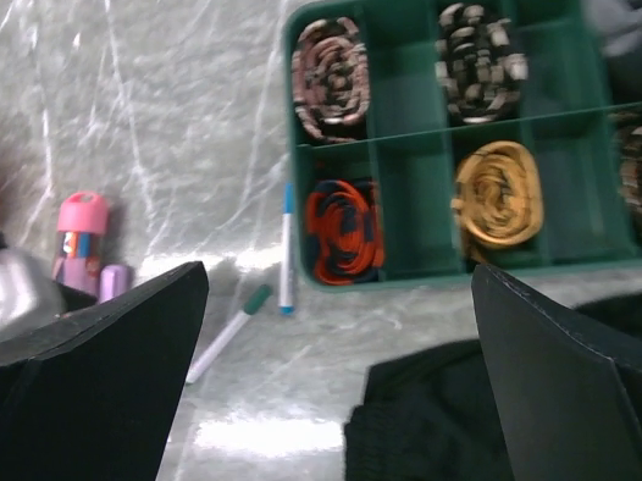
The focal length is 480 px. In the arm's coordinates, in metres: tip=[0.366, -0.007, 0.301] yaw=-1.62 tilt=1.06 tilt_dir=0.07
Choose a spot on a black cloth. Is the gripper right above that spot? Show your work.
Black cloth: pixel (424, 437)
Where the gripper would land: (408, 287)
Offset right in the image ≈ 0.006 m
Offset up in the image ≈ -0.117 m
Image right, in the arm's axes = (cos(yaw), sin(yaw)) = (cos(-1.62), sin(-1.62)) = (-0.049, -0.999)
Image up, in the arm's axes = (-sin(yaw), cos(yaw)) = (0.999, -0.049)
Move = offset right × image right + offset up × image up = 0.006 × (-0.049, -0.999) + (-0.117) × (0.999, -0.049) = (-0.117, 0.000) m
Target = tip + move = (0.366, -0.007) + (-0.117, 0.000) = (0.249, -0.007) m
Distance to move = √((-0.117)² + 0.000²) = 0.117 m
Lined up (within 0.02 m)? 0.117 ≥ 0.02, so no
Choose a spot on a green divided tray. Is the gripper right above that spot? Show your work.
Green divided tray: pixel (410, 153)
Where the gripper would land: (408, 287)
Offset right in the image ≈ -0.003 m
Offset up in the image ≈ 0.119 m
Image right, in the arm's axes = (cos(yaw), sin(yaw)) = (cos(-1.62), sin(-1.62)) = (-0.049, -0.999)
Image up, in the arm's axes = (-sin(yaw), cos(yaw)) = (0.999, -0.049)
Move = offset right × image right + offset up × image up = -0.003 × (-0.049, -0.999) + 0.119 × (0.999, -0.049) = (0.119, -0.003) m
Target = tip + move = (0.366, -0.007) + (0.119, -0.003) = (0.485, -0.010) m
Distance to move = √(0.119² + (-0.003)²) = 0.119 m
Lined up (within 0.02 m)? 0.119 ≥ 0.02, so no
